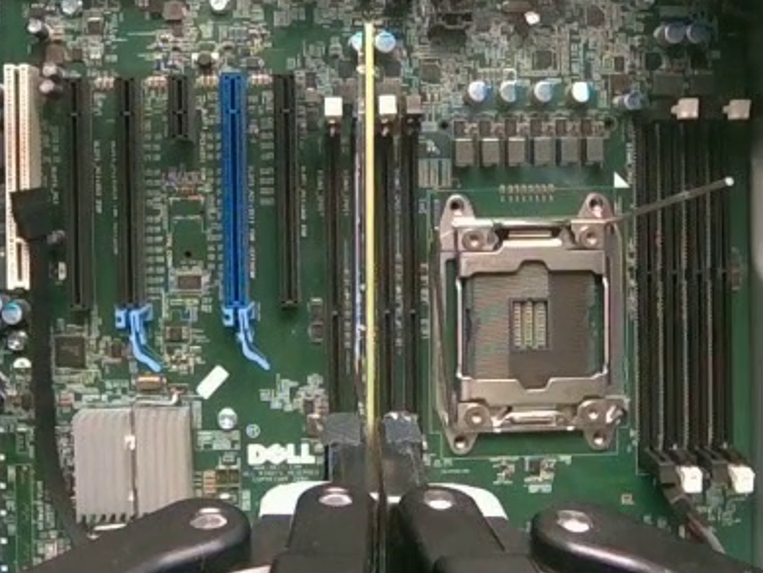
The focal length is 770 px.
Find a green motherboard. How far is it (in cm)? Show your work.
Location: (540, 81)
Edges: (63, 245), (747, 213)
Size in the image = sqrt((747 - 63)^2 + (245 - 213)^2) = 685 px
Real size ≈ 27.5 cm
Depth = focal length * real size / size in the image = 770 * 27.5 / 685 = 30.9 cm
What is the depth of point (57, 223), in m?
0.306
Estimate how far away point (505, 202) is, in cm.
31.0
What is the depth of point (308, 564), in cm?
9.1
